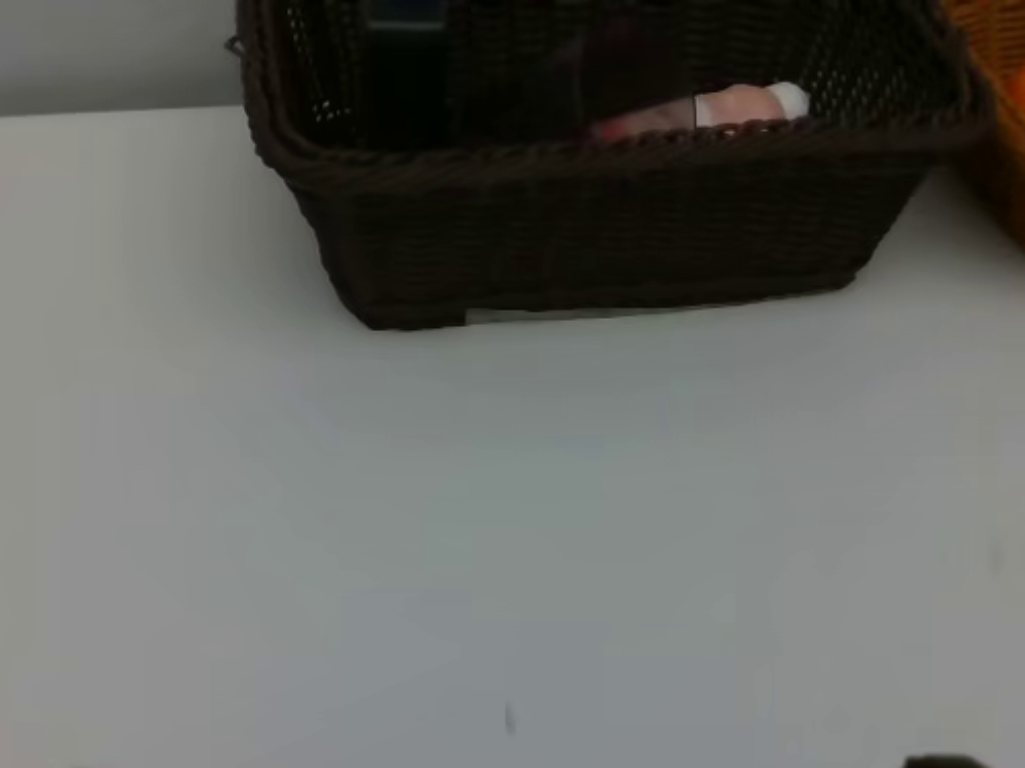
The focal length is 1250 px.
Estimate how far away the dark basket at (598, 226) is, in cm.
48.7
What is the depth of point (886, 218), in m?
0.52
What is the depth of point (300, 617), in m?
0.45
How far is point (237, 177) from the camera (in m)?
0.62
